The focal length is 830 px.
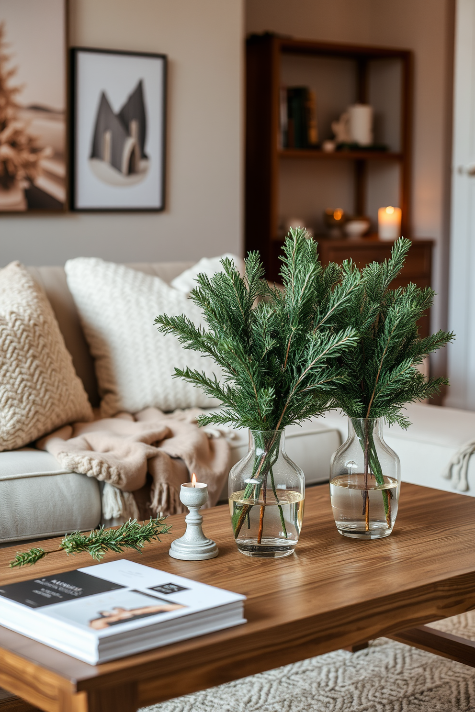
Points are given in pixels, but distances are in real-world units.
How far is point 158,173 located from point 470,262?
178 centimetres

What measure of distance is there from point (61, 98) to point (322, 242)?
1630 millimetres

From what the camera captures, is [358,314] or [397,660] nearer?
[358,314]

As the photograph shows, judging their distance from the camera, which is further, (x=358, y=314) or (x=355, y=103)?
(x=355, y=103)

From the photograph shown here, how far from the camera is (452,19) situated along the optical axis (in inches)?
183

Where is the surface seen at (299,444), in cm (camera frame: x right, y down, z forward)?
(16, 23, 217)

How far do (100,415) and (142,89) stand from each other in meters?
1.71

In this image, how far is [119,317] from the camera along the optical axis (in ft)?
7.85

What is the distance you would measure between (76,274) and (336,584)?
62.3 inches

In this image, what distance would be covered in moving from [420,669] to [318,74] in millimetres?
3965

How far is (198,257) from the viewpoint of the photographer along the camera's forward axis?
3.76 meters

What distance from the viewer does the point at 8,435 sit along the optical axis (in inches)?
75.8

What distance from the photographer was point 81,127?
132 inches

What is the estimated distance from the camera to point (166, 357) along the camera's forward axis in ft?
7.83

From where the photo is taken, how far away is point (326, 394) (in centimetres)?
127

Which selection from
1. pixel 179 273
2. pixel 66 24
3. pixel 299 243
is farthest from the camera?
pixel 66 24

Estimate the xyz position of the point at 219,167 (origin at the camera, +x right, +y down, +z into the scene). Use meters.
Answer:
(-0.08, -0.85, 3.76)

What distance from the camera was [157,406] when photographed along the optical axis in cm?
240

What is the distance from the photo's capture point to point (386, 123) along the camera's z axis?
5.04m

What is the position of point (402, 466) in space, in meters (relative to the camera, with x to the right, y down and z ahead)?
(0.43, 0.29, 2.17)

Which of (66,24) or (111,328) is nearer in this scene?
(111,328)

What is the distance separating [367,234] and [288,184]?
584 millimetres

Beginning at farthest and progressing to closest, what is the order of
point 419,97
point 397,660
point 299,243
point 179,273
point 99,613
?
point 419,97 > point 179,273 > point 397,660 > point 299,243 > point 99,613
